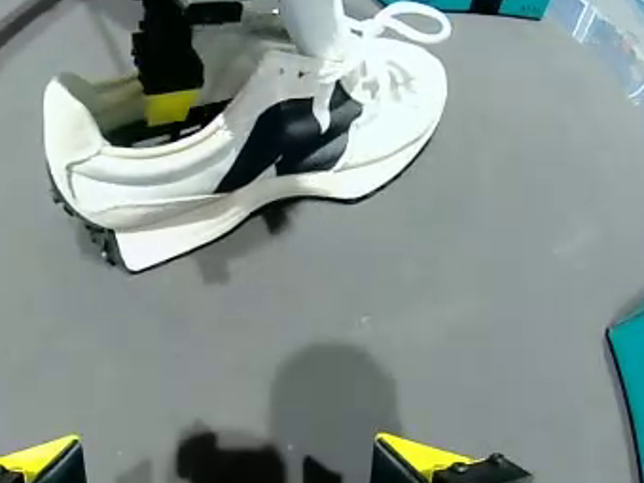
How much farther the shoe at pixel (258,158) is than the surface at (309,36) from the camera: 33 mm.
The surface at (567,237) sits 298 mm from the camera.
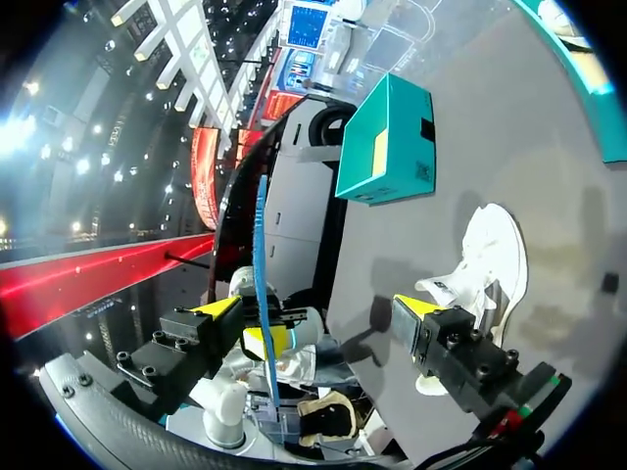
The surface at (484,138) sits 271 mm from the camera.
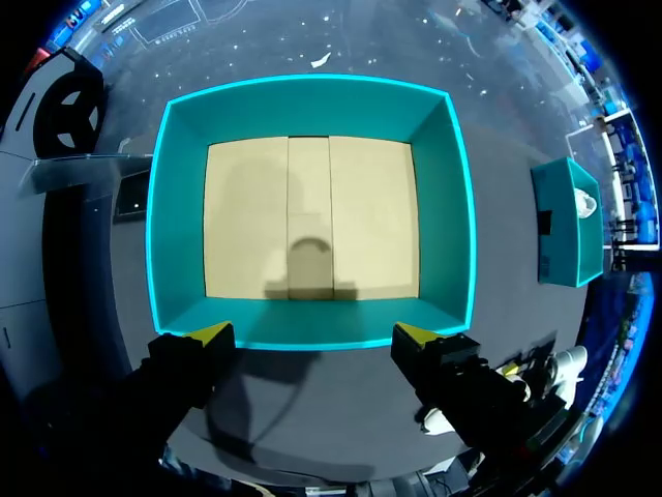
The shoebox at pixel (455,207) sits 231 mm from the camera.
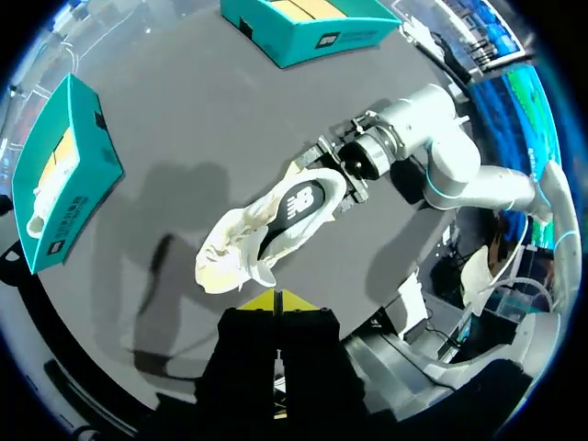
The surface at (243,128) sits 333 mm from the camera.
